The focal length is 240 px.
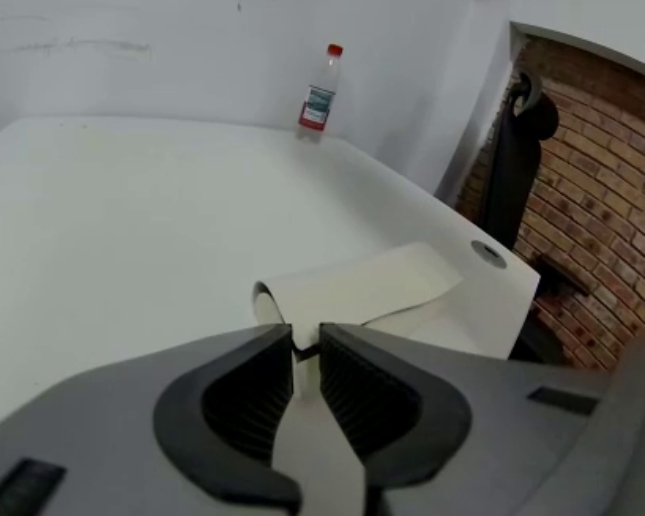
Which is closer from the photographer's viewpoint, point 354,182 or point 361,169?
point 354,182

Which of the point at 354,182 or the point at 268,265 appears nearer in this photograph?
the point at 268,265

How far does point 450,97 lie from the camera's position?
779 mm

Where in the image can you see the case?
(366, 280)

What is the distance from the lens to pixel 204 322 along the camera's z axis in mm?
151

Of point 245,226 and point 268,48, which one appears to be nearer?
point 245,226

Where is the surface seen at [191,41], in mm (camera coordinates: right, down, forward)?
(-261, -418, 306)

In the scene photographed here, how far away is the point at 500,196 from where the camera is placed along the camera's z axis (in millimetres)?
522

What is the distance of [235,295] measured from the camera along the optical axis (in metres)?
0.175

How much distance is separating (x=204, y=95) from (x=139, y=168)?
288 millimetres

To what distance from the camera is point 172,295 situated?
154 millimetres

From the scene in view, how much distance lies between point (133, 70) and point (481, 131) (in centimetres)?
126.3

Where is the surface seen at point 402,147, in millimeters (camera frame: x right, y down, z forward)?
(342, -443, 889)

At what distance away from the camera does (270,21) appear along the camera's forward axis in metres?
0.349

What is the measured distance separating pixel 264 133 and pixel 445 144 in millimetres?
778

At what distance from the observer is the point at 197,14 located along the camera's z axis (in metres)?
0.271

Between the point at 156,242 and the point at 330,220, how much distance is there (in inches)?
7.63

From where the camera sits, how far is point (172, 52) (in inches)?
11.90
